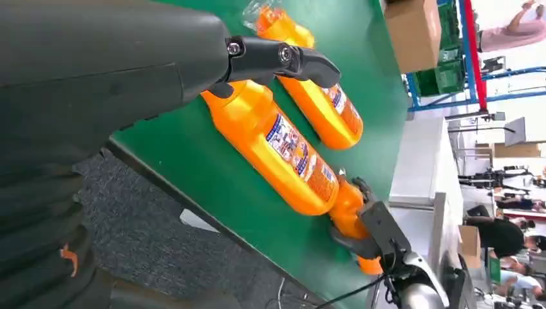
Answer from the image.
Query: Calculate the distance from the surface at column 348, row 210 to the surface at column 348, row 194.
Result: 2.7 centimetres
Query: Could you estimate how far the surface at column 349, row 195 is from the camera?
Result: 47.0 centimetres
Query: What's the 3D distance the surface at column 345, row 211 to the surface at column 350, row 239?
Result: 5.8 centimetres
Query: What is the distance between the camera and the surface at column 350, row 239?
Result: 48.7 centimetres
